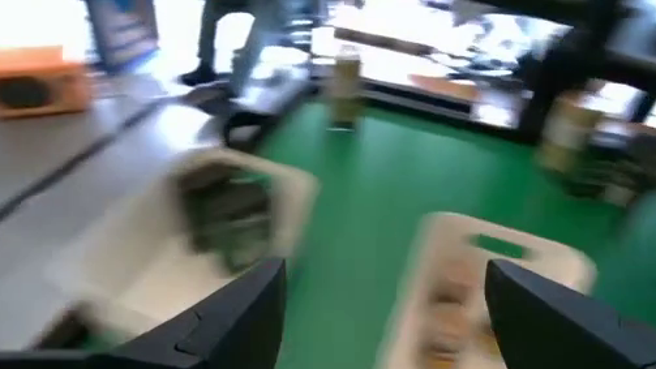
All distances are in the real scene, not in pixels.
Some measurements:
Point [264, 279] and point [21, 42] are 127.1 inches apart.
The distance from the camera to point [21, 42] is 102.4 inches.
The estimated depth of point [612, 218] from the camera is 20.3 inches.
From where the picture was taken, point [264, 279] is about 3.5 inches away.
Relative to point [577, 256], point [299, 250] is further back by 3.8 inches.
